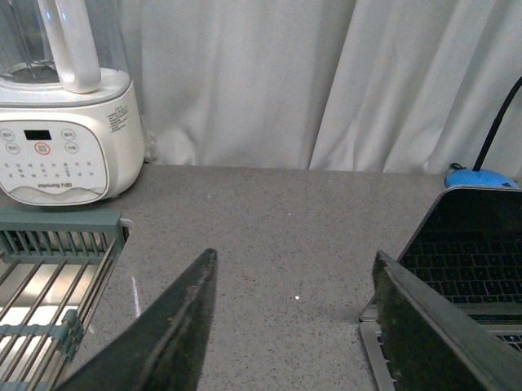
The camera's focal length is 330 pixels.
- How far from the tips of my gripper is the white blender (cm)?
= 44.2
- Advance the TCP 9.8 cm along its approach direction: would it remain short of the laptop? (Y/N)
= Y
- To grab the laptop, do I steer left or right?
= right
